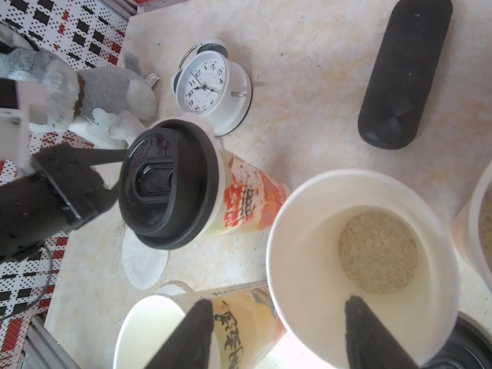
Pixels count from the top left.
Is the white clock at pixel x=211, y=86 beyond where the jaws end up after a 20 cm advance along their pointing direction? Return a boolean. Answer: true
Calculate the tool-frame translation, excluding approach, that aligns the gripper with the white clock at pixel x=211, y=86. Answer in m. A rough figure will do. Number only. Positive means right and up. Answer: -0.10, 0.04
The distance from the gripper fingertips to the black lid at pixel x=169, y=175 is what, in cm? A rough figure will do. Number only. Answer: 12
